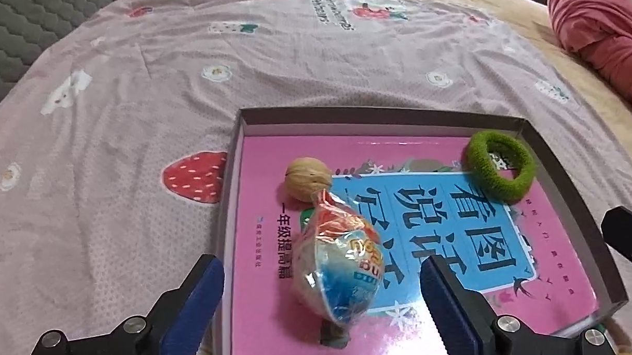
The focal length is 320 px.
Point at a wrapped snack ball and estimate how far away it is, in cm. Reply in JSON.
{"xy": [338, 268], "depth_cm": 15.8}
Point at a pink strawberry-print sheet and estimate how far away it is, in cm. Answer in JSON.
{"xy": [175, 89], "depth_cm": 32.2}
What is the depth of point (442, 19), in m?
0.58
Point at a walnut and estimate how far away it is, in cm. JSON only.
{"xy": [308, 178], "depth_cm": 22.5}
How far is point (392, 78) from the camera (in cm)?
36.6
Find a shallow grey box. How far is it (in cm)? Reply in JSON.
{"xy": [229, 213], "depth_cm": 20.8}
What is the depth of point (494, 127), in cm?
30.6
